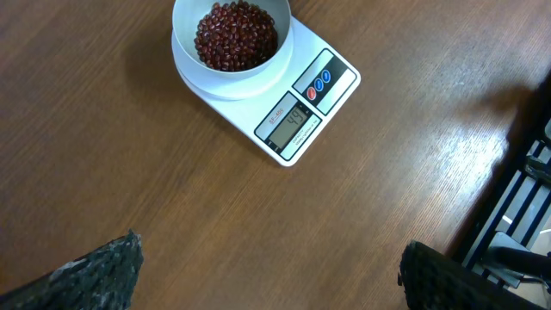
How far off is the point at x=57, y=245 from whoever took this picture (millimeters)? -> 329 mm
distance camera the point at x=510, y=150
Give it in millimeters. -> 365 mm
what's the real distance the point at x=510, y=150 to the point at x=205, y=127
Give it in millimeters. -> 400 mm
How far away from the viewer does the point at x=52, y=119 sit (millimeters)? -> 348 mm
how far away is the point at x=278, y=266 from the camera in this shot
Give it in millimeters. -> 335 mm
